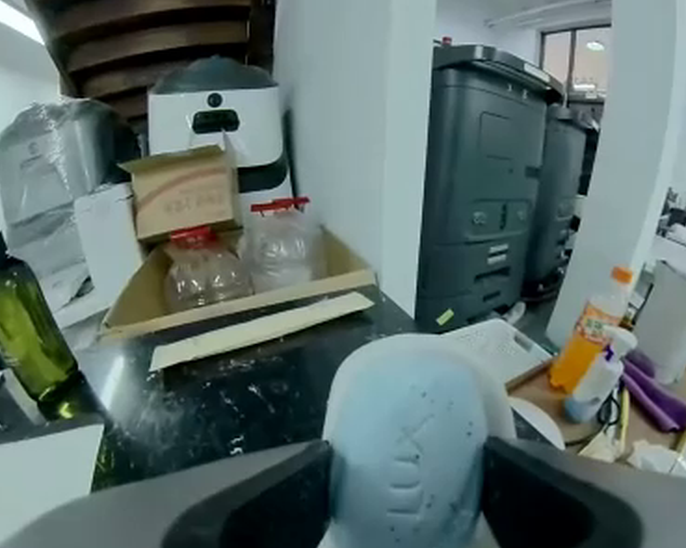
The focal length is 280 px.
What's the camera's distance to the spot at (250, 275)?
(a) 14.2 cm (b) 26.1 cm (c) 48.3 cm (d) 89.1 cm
d
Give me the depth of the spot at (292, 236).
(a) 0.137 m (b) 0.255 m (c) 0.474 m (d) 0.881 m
d
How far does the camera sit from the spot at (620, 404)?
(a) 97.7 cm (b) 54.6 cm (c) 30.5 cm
c
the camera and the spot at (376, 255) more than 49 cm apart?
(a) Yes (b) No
a
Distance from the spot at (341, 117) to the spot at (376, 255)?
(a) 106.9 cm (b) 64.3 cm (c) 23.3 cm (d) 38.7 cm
d
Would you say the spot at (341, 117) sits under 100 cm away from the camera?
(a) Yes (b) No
a
